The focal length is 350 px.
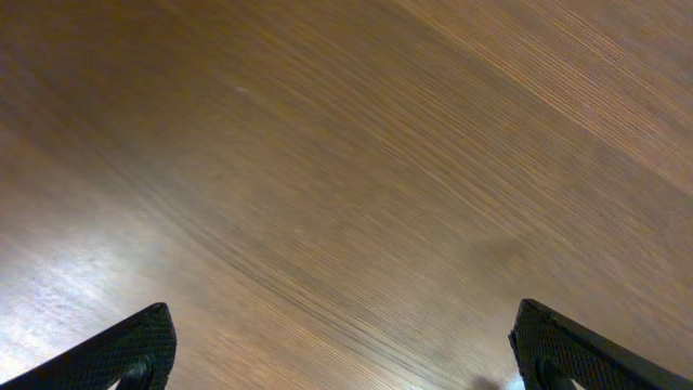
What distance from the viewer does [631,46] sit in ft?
0.92

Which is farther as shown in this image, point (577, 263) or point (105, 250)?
point (105, 250)

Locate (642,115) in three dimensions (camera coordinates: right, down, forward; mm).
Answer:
(243, -66, 286)

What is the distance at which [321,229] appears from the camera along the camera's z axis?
0.31 metres

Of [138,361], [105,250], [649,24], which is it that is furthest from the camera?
[105,250]

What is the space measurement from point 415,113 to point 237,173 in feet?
0.54

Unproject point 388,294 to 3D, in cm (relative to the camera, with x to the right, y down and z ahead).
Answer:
(3.6, 8.8, 31.7)

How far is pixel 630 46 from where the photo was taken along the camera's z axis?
281 millimetres

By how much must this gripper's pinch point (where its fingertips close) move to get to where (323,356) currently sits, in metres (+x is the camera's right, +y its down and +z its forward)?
(-0.022, 0.118, 0.234)

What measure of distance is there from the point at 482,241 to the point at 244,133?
0.747 feet

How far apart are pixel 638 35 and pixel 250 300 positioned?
0.40m

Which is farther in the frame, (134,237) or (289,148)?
(134,237)

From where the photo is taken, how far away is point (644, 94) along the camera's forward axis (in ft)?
0.93

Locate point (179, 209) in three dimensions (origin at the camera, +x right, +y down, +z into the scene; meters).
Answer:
(-0.155, 0.013, 0.321)

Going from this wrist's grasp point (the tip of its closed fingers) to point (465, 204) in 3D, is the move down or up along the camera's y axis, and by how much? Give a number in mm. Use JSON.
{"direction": "up", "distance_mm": 27}

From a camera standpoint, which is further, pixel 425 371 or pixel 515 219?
pixel 425 371

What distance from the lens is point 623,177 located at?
29.0 centimetres

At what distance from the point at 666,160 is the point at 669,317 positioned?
0.444 feet

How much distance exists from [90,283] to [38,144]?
13.9 centimetres

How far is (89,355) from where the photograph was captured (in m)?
0.07

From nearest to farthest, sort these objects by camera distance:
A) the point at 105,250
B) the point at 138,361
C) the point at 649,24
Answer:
the point at 138,361 → the point at 649,24 → the point at 105,250

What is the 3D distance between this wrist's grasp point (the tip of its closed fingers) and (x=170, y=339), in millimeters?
47

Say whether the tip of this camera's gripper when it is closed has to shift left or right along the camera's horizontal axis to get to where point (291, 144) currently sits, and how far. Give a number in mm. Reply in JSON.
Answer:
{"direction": "left", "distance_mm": 48}

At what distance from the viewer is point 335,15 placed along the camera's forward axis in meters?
0.29

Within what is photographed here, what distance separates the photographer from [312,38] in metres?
0.29

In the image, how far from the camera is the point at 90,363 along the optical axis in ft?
0.21

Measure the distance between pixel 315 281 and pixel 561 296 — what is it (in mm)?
217
